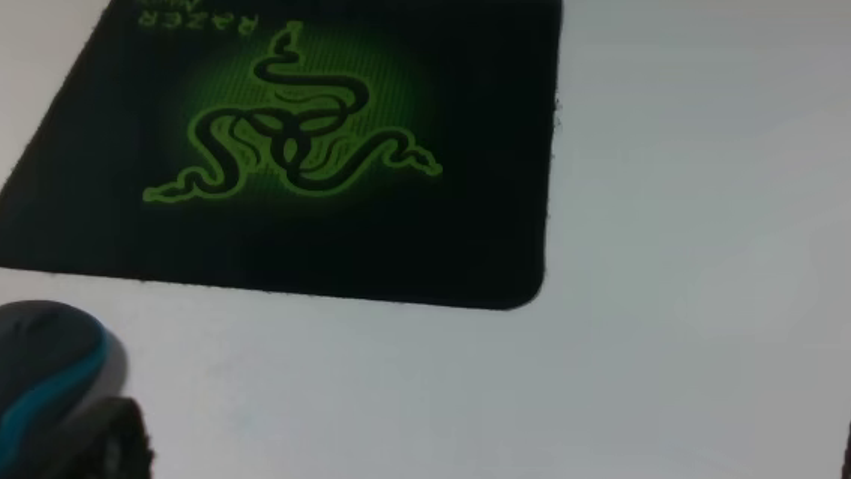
<question>What is the remaining forward travel for the fingers to reach the mouse @ (39,365) in centimetres?</question>
<answer>23.0 cm</answer>
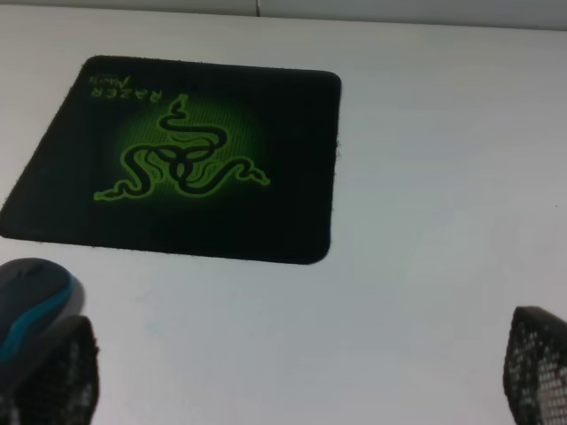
<question>What is the remaining forward travel for the fingers to reach the mouse @ (31,292) in centimetres?</question>
<answer>23.3 cm</answer>
